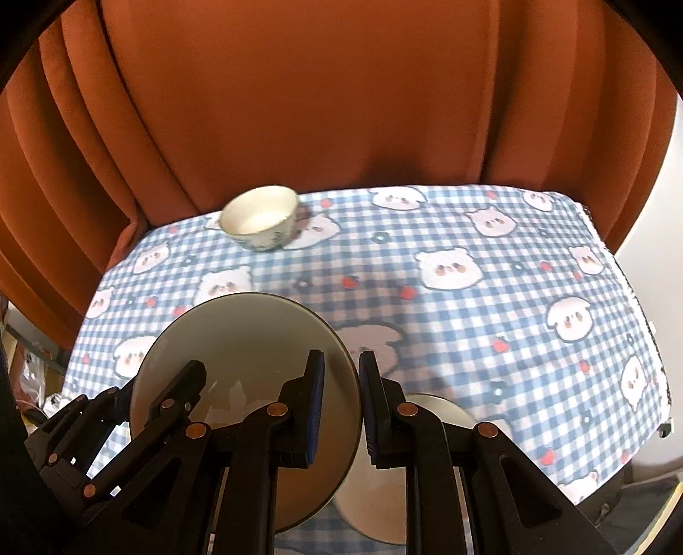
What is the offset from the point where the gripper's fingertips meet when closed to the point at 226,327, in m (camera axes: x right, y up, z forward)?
(-0.063, 0.017, 0.004)

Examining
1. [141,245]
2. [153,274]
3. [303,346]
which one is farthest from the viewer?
[141,245]

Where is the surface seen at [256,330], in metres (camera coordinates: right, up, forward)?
(-0.044, -0.020, 0.134)

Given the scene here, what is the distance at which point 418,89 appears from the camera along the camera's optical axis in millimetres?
311

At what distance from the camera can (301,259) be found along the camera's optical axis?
1.274ft

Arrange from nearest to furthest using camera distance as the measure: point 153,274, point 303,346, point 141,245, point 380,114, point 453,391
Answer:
1. point 303,346
2. point 453,391
3. point 380,114
4. point 153,274
5. point 141,245

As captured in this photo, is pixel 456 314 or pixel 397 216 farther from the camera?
pixel 397 216

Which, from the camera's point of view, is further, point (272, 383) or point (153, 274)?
point (153, 274)

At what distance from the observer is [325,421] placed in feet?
0.361

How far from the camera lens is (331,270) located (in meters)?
0.372

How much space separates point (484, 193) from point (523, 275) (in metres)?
0.206

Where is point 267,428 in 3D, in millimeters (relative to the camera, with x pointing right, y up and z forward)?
(-21, -40, 68)

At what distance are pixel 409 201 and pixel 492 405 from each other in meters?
0.370

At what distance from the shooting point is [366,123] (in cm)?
37.0

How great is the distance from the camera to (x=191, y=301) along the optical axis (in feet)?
1.179

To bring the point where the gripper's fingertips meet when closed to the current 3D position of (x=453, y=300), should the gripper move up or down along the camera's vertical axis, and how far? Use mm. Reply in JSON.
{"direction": "up", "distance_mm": 26}

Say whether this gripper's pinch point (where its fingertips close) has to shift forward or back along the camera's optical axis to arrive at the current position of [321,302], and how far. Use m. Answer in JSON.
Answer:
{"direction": "forward", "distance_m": 0.211}

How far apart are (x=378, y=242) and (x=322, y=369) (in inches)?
12.69

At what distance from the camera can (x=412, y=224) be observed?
41.9cm

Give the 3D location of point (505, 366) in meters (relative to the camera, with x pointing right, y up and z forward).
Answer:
(0.199, -0.089, 0.261)

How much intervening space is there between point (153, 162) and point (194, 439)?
19.95 inches

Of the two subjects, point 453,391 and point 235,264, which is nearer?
point 453,391

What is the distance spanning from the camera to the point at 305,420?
74 mm

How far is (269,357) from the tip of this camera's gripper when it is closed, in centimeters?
4.0

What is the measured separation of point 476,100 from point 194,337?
0.502 meters

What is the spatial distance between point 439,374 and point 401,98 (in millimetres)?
405

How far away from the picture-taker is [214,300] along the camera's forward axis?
128 millimetres
